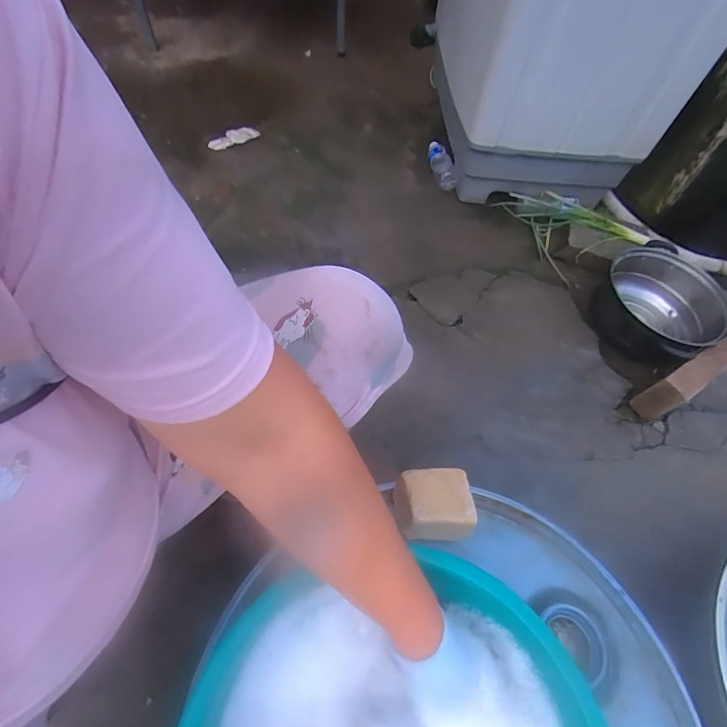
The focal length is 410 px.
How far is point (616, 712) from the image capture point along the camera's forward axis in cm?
45.0

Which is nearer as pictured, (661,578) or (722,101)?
(661,578)

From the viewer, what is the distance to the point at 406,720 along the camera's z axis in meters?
0.37

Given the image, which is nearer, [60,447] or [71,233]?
[71,233]

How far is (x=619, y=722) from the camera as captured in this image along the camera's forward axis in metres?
0.45

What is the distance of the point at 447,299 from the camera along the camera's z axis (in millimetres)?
1044

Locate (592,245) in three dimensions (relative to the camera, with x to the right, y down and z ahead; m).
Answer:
(0.639, -0.329, 1.140)

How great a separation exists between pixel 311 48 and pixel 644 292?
1.55 m

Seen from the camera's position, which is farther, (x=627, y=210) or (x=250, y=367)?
(x=627, y=210)

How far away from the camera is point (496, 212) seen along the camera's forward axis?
1270 mm

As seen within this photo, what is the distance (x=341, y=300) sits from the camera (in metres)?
0.37

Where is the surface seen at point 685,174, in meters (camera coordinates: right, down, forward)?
(0.906, -0.532, 1.149)

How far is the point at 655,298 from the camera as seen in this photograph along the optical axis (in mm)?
1131

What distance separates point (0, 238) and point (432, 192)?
1244mm

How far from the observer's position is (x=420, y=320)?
1.01 m

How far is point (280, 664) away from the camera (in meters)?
0.41

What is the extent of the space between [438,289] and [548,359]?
1.043ft

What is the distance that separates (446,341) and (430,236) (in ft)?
1.19

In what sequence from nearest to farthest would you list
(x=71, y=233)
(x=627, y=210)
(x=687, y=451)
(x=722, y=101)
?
(x=71, y=233)
(x=687, y=451)
(x=722, y=101)
(x=627, y=210)

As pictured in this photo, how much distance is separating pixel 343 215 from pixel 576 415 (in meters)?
0.80

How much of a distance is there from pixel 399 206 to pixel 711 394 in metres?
0.95

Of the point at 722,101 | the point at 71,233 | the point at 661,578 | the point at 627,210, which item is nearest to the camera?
the point at 71,233

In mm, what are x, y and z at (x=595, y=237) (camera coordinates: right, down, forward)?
(653, -354, 1151)
